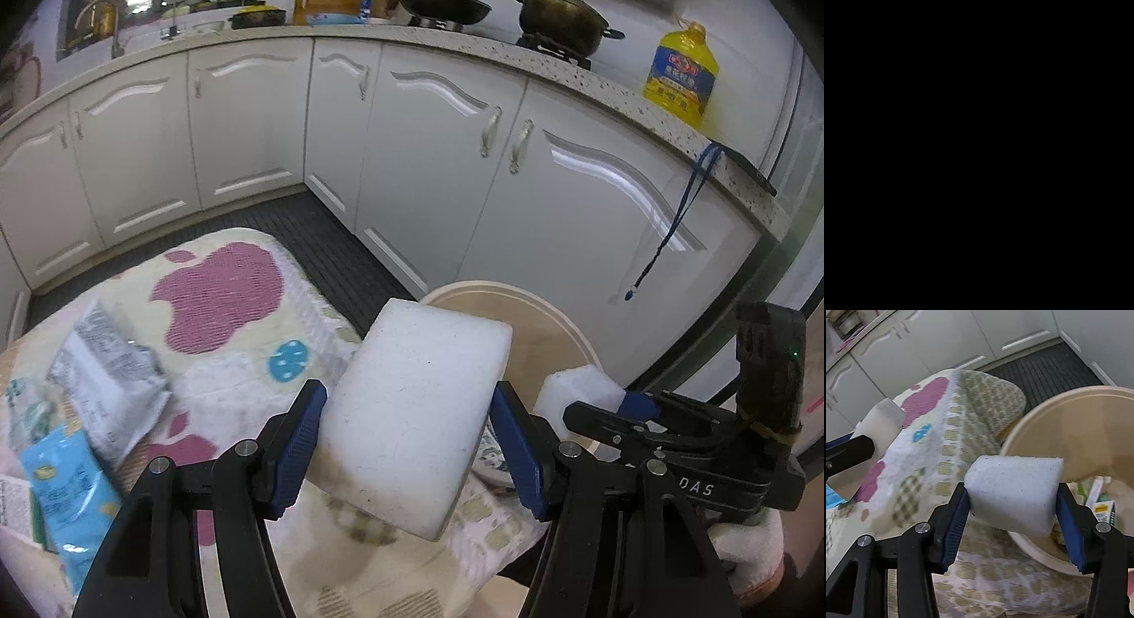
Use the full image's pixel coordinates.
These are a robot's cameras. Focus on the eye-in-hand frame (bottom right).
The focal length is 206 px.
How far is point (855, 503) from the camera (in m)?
0.250
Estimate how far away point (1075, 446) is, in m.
0.375
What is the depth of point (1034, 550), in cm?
18.4
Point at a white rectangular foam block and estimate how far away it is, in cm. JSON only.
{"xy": [1015, 493], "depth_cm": 10.3}
